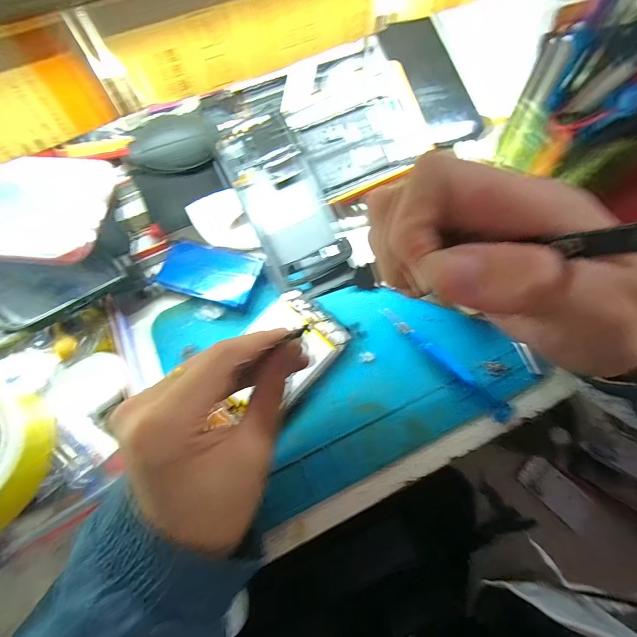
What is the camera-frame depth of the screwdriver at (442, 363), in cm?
25.3
